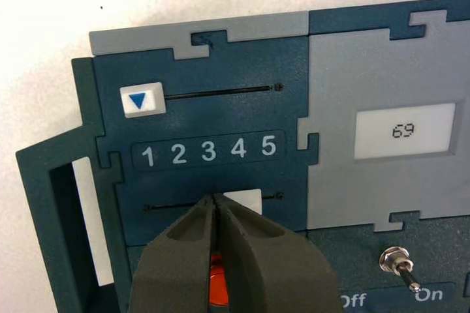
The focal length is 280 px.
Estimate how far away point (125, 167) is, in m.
0.14
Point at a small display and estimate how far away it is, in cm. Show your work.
Pixel: (402, 130)
Edge pixels: (355, 135), (451, 127)
Size in pixels = sqrt((451 - 355)**2 + (135 - 127)**2) = 96 px
Real size ~ 4.8 cm
Depth = focal length * real size / size in pixels = 280 * 4.8 / 96 = 14.0 cm
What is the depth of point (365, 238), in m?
0.15
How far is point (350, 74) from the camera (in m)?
0.13
